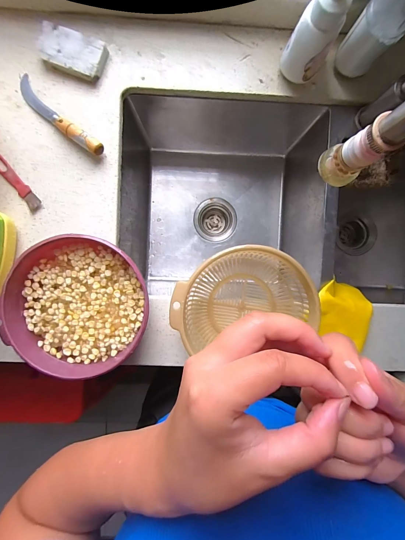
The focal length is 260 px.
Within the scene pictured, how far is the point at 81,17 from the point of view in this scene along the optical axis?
42.8 cm

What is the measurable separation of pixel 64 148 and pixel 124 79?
0.507 ft

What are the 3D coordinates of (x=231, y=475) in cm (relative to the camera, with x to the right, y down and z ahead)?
(1.4, 9.9, 12.4)

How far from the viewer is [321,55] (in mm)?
387

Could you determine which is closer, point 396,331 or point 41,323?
point 41,323

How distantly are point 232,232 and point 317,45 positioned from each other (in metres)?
0.385

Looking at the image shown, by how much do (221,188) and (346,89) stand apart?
1.023 ft

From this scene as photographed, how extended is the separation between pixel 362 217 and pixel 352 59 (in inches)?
14.72

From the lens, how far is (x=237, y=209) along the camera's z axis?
0.665 metres

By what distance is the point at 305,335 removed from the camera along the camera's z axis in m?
0.142

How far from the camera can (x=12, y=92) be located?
435 millimetres

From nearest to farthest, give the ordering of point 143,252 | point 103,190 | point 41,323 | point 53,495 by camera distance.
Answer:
point 53,495 < point 41,323 < point 103,190 < point 143,252

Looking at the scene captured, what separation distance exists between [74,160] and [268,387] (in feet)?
1.542

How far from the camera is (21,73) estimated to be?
43.0 centimetres

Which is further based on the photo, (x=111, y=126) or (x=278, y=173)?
(x=278, y=173)

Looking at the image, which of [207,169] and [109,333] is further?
[207,169]

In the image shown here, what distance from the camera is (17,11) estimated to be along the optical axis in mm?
419

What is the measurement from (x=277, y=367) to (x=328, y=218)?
1.383 feet

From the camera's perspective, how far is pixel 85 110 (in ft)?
1.433

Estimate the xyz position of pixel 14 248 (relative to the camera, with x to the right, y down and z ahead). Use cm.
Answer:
(-30.8, -3.5, 42.5)

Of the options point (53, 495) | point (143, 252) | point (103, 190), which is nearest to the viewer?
point (53, 495)

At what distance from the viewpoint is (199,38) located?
44.0 cm

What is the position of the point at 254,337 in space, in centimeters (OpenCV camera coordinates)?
(2.8, 3.6, 13.9)
